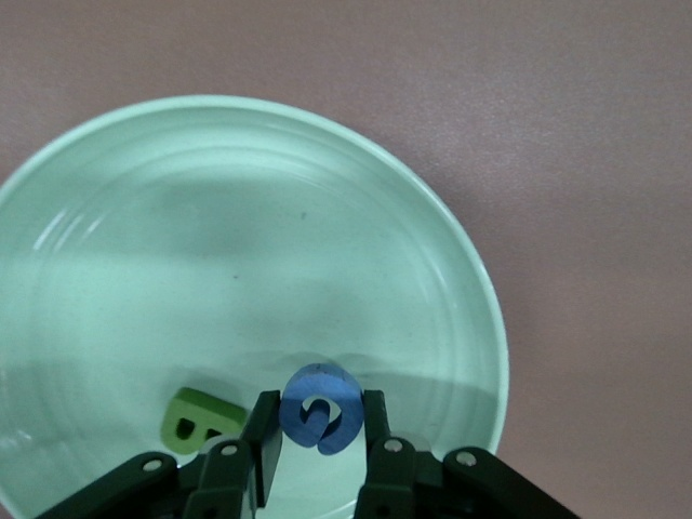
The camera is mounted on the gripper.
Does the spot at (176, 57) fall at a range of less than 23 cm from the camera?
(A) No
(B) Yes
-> (B)
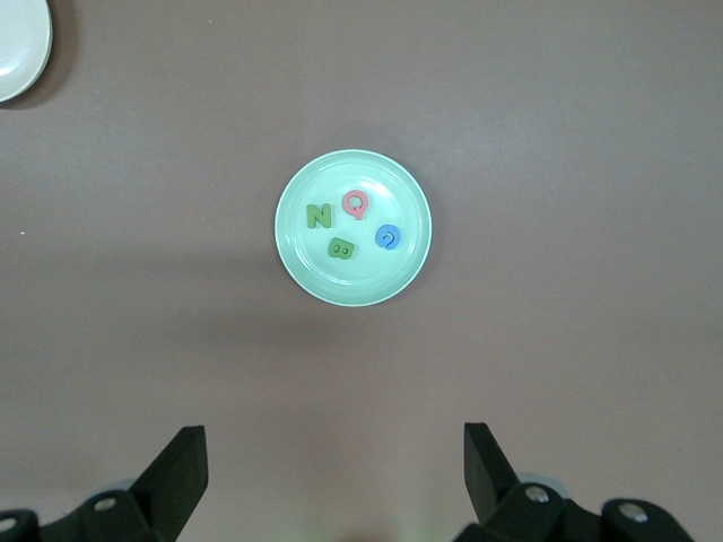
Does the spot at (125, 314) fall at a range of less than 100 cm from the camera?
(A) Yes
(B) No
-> (A)
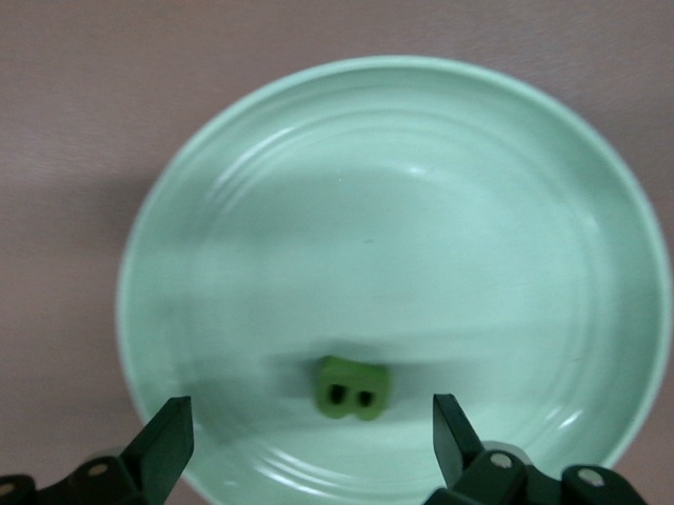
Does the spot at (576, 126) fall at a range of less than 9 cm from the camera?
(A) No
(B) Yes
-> (A)
